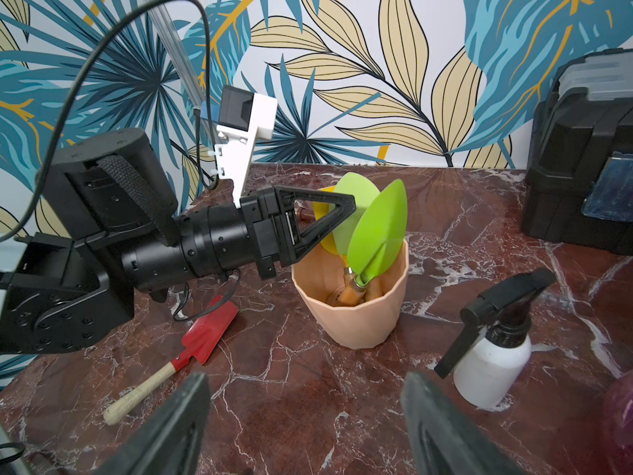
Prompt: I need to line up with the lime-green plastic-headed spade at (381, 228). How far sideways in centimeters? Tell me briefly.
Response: Probably 7.3cm right.

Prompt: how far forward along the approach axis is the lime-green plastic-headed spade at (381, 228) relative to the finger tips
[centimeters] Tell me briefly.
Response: About 17.3cm along the axis.

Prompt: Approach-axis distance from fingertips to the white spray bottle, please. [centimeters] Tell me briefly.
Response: 9.7cm.

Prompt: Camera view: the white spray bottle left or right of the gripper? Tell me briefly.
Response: right

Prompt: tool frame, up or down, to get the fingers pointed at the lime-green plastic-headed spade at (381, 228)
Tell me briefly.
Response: Move the gripper down.

